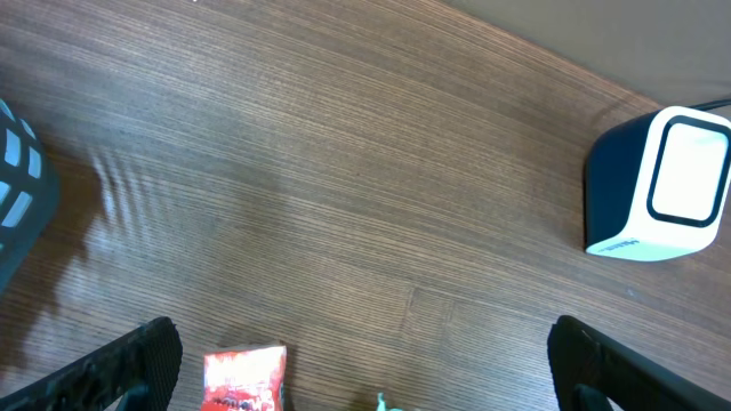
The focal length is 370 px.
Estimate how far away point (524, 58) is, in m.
0.387
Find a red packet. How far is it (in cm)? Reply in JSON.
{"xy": [244, 371], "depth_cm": 23.6}
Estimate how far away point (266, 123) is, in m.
0.310
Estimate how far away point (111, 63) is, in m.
0.293
